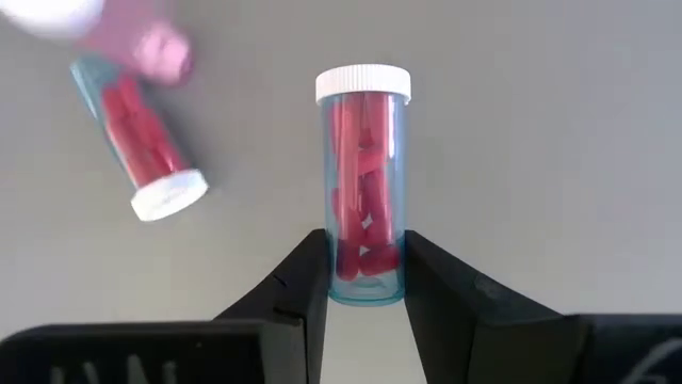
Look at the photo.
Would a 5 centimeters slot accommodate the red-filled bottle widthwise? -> Yes
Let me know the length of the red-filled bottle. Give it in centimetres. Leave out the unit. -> 6.3
